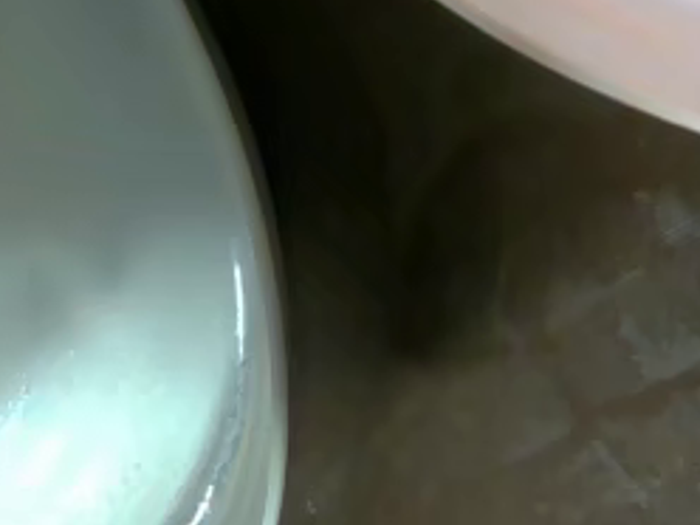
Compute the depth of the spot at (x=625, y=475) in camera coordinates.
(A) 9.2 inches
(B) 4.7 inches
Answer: B
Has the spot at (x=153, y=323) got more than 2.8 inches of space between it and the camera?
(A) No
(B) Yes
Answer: B
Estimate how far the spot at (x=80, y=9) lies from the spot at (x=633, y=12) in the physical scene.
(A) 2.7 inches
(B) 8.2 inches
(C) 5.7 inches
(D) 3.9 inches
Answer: A
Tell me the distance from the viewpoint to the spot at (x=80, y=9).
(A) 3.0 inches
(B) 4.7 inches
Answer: B
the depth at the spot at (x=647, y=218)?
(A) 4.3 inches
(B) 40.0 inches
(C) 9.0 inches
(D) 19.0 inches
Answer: A
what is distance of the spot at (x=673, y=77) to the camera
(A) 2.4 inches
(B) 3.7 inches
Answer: B
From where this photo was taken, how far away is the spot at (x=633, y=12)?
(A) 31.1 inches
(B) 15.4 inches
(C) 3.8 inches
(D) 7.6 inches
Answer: C
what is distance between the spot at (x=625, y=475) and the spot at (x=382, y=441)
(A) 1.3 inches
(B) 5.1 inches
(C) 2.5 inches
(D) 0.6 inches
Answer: A
